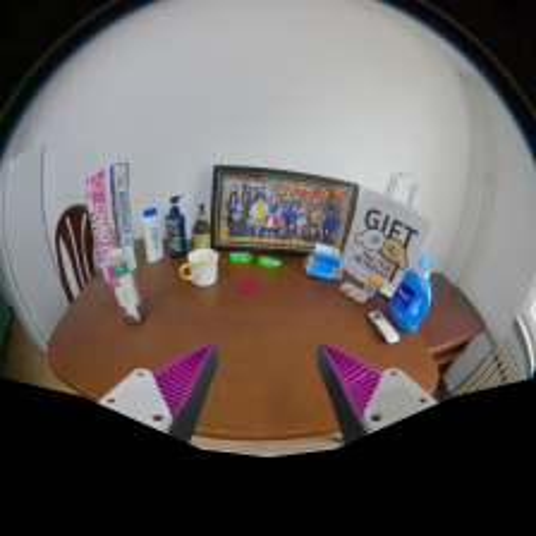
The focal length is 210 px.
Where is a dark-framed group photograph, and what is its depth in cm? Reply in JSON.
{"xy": [283, 209], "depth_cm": 81.3}
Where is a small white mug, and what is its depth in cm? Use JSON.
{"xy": [202, 266], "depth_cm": 59.1}
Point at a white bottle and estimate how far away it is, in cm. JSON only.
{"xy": [151, 235], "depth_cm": 66.5}
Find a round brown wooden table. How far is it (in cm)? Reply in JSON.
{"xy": [252, 336], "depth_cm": 49.9}
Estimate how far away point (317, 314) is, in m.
0.592
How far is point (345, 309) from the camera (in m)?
0.621
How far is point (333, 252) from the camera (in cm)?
74.3
